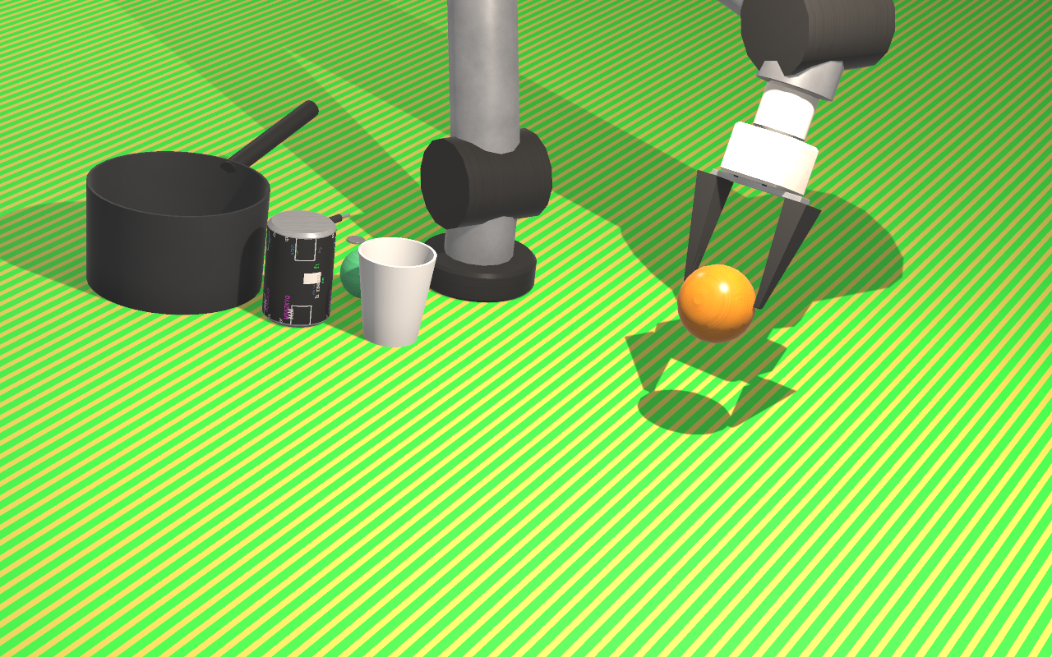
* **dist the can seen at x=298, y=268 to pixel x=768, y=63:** 2 feet
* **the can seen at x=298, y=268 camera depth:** 8 feet
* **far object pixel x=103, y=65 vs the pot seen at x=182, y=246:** Pixel x=103, y=65
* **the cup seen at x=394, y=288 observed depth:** 8 feet
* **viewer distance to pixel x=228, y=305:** 8 feet
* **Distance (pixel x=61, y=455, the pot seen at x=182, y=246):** 1 foot
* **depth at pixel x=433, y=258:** 8 feet
